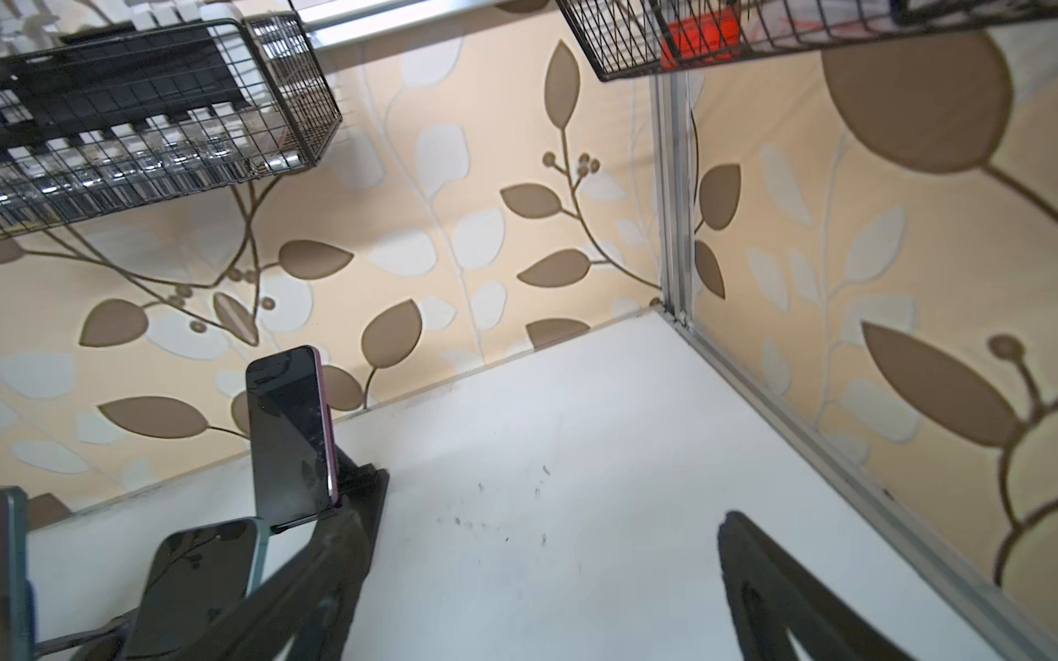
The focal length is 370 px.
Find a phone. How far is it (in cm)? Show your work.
Position in the image: (292, 439)
Edges: (250, 442), (332, 434)
Size in pixels = sqrt((332 - 250)^2 + (442 - 434)^2) = 82 px
Real size ≈ 7.8 cm
Distance from the camera = focal length * real size / size in pixels = 370 * 7.8 / 82 = 35.2 cm
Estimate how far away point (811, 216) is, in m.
0.343
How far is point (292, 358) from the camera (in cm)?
35.8
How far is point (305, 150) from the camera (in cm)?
27.5
